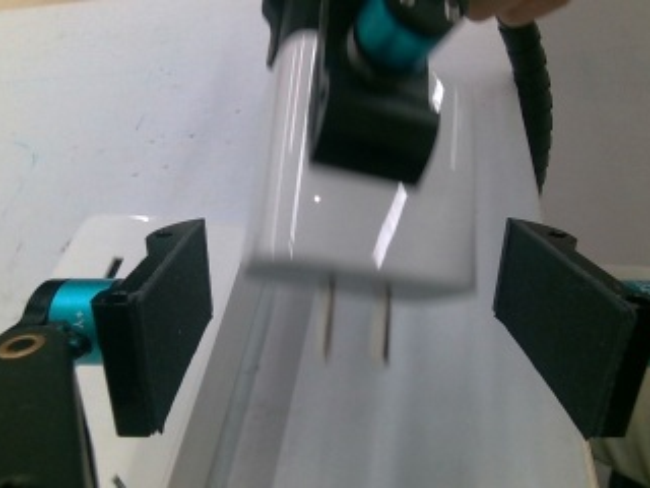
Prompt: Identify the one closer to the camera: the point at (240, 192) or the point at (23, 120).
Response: point at (240, 192)

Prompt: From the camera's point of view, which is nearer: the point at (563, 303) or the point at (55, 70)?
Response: point at (563, 303)

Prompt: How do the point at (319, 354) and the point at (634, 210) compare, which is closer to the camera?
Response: point at (319, 354)

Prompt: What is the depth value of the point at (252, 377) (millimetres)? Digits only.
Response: 183

